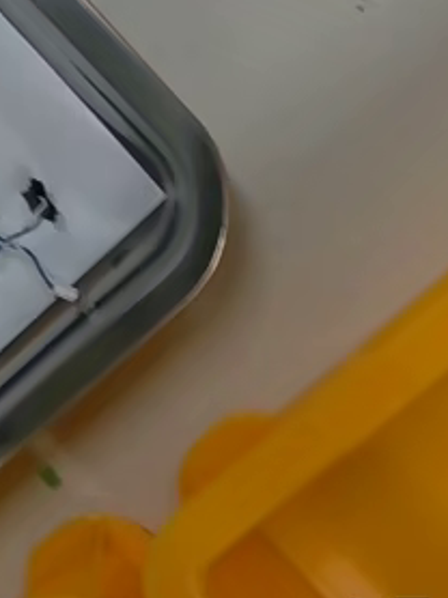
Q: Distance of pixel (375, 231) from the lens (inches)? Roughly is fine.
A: 11 inches
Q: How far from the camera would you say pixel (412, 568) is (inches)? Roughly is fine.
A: 12 inches
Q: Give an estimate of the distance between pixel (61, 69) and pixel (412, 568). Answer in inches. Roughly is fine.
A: 8 inches
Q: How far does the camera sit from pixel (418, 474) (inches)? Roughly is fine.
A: 12 inches
